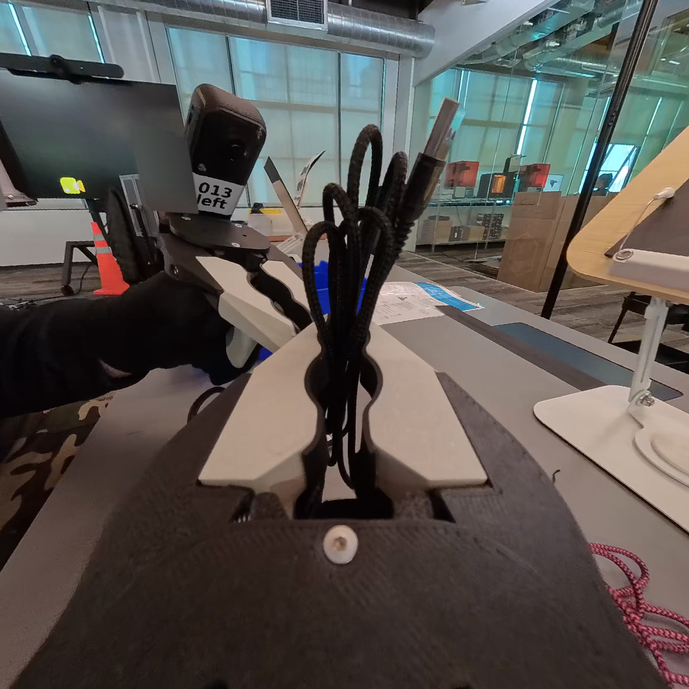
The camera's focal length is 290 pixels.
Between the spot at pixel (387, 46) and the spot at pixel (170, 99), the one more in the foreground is the spot at pixel (170, 99).
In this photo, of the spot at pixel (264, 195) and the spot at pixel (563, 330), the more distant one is the spot at pixel (264, 195).
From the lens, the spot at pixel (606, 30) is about 3.44 m away.
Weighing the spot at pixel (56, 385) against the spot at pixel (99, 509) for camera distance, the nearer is the spot at pixel (99, 509).
